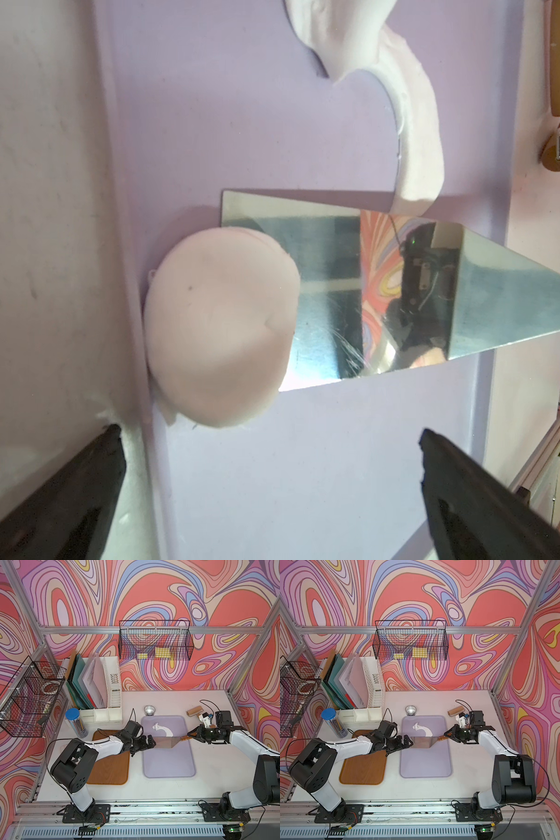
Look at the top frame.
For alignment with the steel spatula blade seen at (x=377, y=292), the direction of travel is right.
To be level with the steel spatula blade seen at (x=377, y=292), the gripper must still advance 6.1 centimeters.
